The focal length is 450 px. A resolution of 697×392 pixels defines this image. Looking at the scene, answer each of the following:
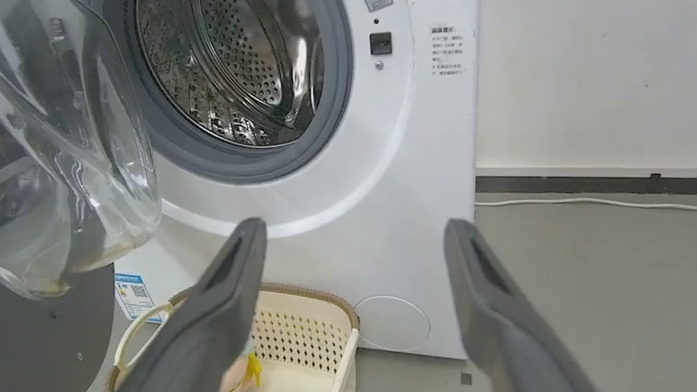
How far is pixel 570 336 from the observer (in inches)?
27.84

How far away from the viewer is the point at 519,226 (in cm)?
97.7

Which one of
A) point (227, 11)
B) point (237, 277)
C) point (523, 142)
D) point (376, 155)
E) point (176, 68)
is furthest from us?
point (523, 142)

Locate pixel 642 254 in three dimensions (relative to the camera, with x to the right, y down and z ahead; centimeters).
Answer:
(55.8, 11.0, 84.7)

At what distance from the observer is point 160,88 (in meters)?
0.648

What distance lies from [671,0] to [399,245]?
2.358 ft

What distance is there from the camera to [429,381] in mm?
665

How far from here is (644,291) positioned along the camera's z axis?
0.766 meters

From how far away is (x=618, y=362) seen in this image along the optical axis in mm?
653

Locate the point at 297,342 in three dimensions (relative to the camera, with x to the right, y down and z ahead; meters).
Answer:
(-0.078, 0.223, 0.679)

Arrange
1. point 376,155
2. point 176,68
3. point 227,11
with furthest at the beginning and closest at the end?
point 227,11 > point 176,68 > point 376,155

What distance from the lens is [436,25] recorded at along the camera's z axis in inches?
16.87

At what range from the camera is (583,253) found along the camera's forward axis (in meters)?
0.874

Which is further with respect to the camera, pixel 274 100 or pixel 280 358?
pixel 274 100

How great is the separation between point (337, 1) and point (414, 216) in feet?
0.838

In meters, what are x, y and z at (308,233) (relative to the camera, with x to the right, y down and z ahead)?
(-0.053, 0.049, 0.598)

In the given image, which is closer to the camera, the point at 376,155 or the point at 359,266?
the point at 376,155

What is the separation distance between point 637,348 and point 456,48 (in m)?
0.551

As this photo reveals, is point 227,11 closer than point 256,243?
No

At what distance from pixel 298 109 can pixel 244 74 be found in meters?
0.129

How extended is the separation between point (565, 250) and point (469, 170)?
510mm

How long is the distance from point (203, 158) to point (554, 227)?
731 mm

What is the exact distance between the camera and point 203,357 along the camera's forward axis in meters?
0.076
